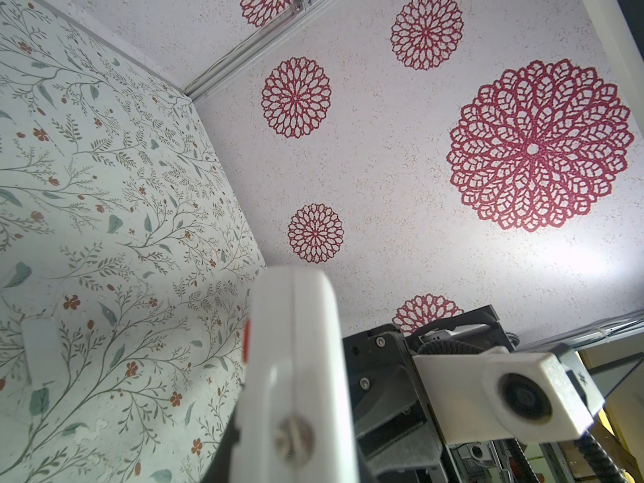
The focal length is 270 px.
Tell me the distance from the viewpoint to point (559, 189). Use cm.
Roughly 73.5 cm.

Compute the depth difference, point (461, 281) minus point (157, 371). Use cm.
Point (461, 281) is farther by 47.8 cm.

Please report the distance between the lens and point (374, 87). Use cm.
It's 75.9 cm away.

